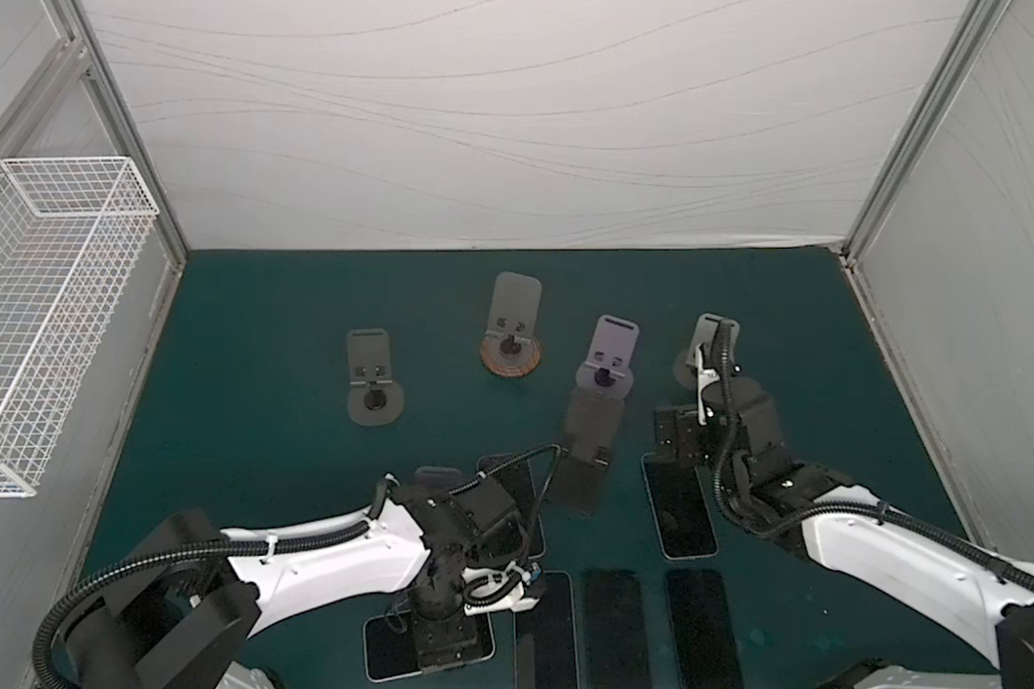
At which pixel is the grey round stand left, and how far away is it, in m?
(374, 400), 1.059 m
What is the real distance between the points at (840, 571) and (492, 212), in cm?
77.3
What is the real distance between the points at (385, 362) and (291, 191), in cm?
38.4
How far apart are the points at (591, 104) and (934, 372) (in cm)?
68.2
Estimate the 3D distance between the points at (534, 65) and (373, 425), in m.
0.568
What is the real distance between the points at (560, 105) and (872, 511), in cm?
71.3
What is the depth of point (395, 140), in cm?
110.8
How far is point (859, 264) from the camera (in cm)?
129.1
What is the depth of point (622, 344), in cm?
101.5
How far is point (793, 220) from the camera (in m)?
1.247
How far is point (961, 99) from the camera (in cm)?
102.4
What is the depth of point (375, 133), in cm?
109.5
